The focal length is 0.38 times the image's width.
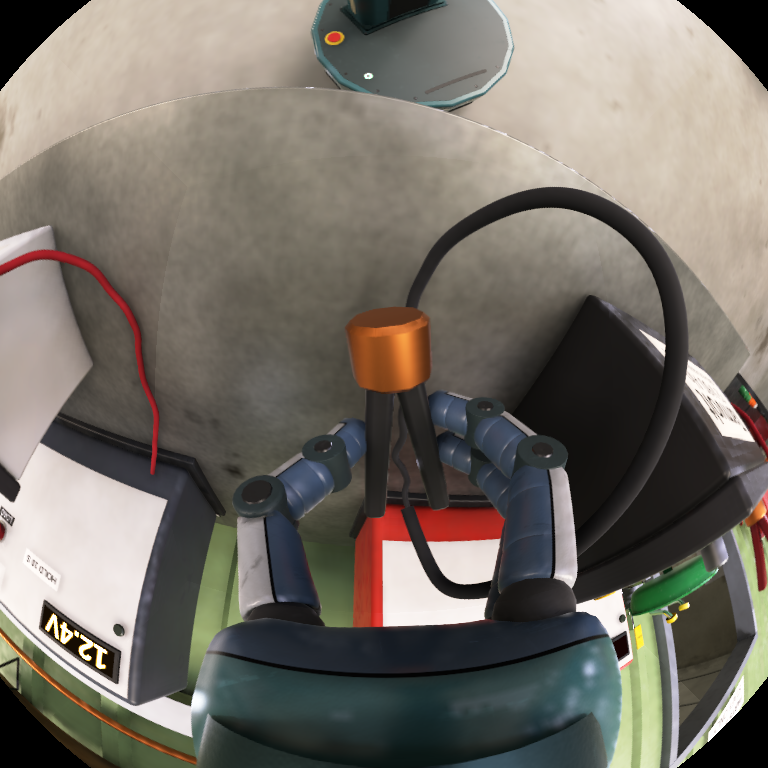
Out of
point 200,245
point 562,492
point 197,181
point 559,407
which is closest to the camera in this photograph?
point 562,492

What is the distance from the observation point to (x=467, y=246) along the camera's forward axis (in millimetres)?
162

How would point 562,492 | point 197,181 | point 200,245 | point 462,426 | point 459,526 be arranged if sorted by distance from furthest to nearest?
point 459,526
point 200,245
point 197,181
point 462,426
point 562,492

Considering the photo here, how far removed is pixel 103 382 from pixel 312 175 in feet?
1.106

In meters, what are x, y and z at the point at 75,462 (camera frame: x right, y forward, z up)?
(-0.469, 0.250, -0.119)

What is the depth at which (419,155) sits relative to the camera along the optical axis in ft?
0.410

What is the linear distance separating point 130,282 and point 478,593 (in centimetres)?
30.2

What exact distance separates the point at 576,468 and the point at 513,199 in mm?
177

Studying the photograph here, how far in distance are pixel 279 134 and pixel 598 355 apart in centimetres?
24.4

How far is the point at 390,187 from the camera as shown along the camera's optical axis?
0.138 m

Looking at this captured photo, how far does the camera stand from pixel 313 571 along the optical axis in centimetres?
57.5

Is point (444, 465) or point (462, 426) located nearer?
point (462, 426)

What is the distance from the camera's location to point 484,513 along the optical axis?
382 millimetres

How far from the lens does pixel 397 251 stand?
16.6 centimetres

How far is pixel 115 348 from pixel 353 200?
0.271 meters

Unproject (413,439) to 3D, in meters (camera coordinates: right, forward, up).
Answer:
(0.011, 0.107, -0.021)

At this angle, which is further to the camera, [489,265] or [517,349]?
[517,349]

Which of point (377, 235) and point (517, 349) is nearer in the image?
point (377, 235)

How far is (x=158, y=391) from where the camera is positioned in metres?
0.246

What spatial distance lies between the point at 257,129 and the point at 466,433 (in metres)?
0.189

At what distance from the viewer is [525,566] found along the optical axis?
0.041 meters

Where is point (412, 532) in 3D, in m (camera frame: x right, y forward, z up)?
(0.014, 0.129, -0.073)

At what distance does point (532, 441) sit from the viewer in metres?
0.073
